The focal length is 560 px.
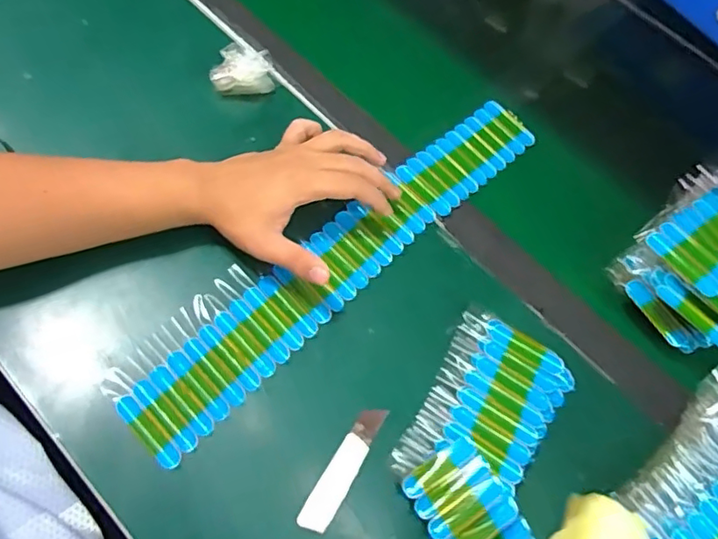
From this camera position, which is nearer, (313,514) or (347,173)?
(313,514)

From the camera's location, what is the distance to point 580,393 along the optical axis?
49.4 cm

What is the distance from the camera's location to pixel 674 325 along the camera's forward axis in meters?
0.499

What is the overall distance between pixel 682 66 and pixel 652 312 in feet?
1.565

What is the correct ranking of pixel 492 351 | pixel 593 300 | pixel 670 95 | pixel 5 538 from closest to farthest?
1. pixel 5 538
2. pixel 492 351
3. pixel 593 300
4. pixel 670 95

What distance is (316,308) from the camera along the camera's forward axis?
1.505ft

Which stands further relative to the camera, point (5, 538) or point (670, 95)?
point (670, 95)

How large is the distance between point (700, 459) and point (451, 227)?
0.797 feet

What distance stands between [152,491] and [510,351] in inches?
11.58

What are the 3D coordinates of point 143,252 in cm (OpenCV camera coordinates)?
(-17.8, -1.4, 44.3)

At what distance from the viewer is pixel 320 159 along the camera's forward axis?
44.9 cm

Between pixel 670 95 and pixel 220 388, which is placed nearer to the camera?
pixel 220 388

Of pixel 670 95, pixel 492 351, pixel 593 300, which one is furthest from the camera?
pixel 670 95

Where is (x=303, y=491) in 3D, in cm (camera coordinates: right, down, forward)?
(-4.1, 15.6, 40.8)

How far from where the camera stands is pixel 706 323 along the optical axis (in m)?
0.478

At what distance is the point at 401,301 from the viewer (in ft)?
1.589

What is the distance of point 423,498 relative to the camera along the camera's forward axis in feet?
1.365

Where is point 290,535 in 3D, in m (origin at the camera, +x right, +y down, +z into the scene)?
(-0.049, 0.182, 0.398)

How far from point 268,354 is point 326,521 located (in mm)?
122

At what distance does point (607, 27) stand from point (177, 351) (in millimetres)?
736

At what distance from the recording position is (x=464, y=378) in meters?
0.466

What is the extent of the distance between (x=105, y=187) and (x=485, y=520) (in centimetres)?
36.0

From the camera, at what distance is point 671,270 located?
0.486 metres
